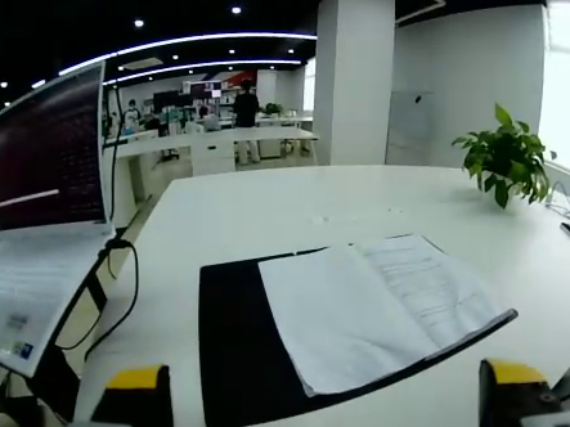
Does the folder at (247, 346) fall at a range of less than 20 cm from the camera? Answer yes or no.
Answer:
no
Is the spot at pixel (251, 208) nearer to the camera than the spot at pixel (303, 369), or the other way round?
Answer:
the spot at pixel (303, 369)
Let me check the distance from the spot at pixel (310, 26) to the folder at (247, 346). Use centimeters.
Answer:
560.3 cm
From where this photo was taken, how far away is the spot at pixel (191, 365)? Use centimeters.
Answer:
28.8 cm
I'm wondering how far the spot at pixel (264, 54) is from the spot at pixel (449, 300). Use centimeters.
Answer:
725.8 cm
Looking at this photo, is the spot at pixel (310, 26) or the spot at pixel (449, 300) farther from where the picture was taken?
Answer:
the spot at pixel (310, 26)
